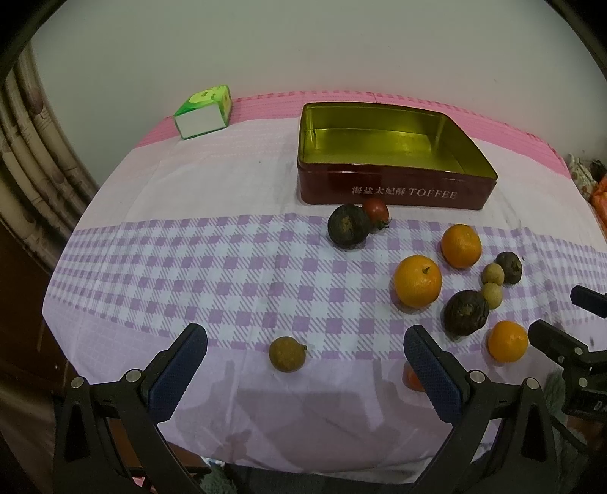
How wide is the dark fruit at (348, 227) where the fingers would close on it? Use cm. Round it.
4 centimeters

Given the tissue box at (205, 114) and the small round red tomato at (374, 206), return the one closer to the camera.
the small round red tomato

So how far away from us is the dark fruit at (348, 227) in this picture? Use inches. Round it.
8 inches

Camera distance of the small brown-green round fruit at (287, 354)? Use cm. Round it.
15 centimeters

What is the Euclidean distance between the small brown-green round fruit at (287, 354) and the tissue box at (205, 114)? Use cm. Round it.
42 centimeters

